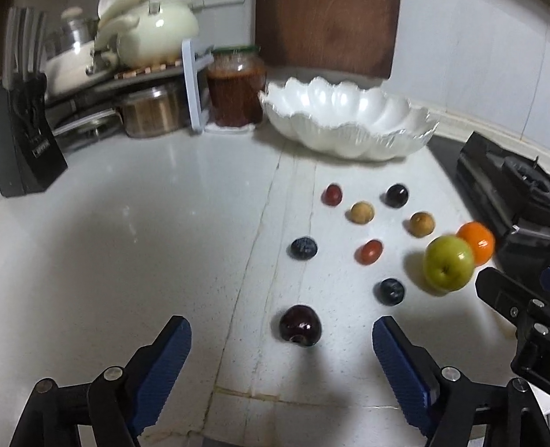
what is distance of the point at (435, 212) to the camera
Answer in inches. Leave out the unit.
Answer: 11
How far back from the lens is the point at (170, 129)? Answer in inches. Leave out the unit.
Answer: 18
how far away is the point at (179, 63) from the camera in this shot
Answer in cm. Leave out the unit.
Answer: 37
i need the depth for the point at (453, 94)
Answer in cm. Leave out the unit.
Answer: 46
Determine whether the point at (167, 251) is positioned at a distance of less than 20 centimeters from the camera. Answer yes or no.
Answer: No.
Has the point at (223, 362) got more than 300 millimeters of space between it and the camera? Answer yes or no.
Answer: No.
